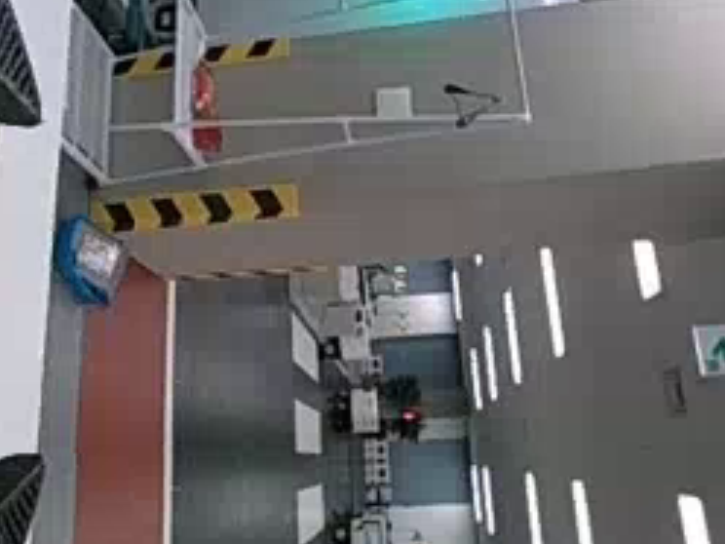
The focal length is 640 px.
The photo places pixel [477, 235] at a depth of 270 centimetres.
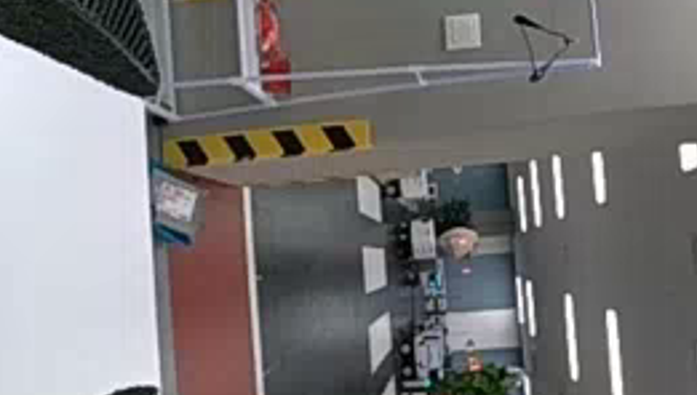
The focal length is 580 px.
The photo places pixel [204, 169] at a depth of 242 centimetres.
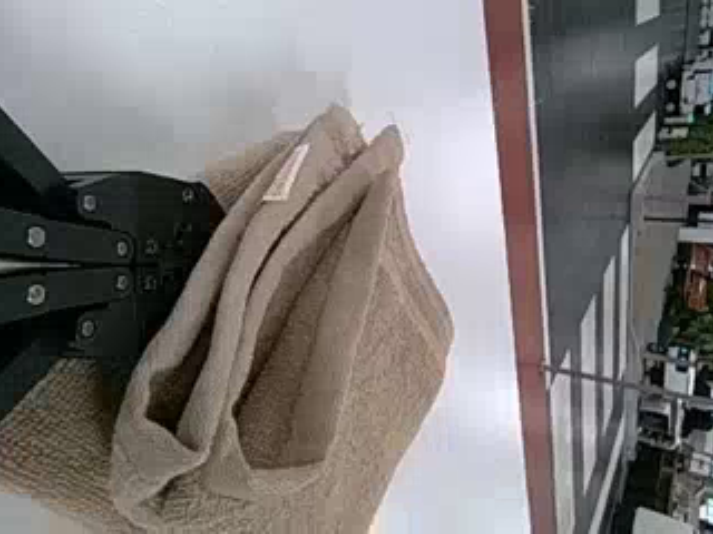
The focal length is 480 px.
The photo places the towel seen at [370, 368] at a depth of 29 centimetres.
